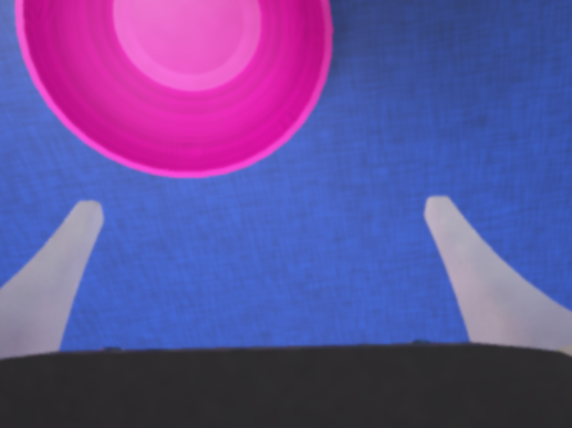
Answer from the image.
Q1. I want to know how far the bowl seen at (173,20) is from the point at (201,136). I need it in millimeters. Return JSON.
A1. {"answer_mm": 58}

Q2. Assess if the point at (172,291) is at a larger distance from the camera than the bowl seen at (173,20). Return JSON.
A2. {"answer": true}

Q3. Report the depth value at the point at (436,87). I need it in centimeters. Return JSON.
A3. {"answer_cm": 28.5}

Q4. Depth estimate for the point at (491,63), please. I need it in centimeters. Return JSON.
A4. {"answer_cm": 27.8}

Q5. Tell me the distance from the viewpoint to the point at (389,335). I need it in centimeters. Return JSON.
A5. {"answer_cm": 38.7}

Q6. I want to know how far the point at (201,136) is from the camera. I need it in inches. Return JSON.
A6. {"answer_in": 10.8}

